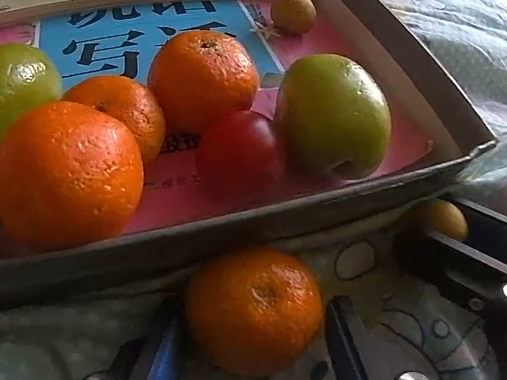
- After rotating the photo 90 degrees counterclockwise, is the big green fruit at pixel 330,111 lower or higher than the tangerine at pixel 68,178?
- higher
- Would the tangerine at pixel 68,178 lead if the tangerine at pixel 68,178 and the big green fruit at pixel 330,111 got reeled in toward the camera together?
- yes
- Seen by the camera, which item is not farther right, the big green fruit at pixel 330,111 or the tangerine at pixel 68,178?
- the tangerine
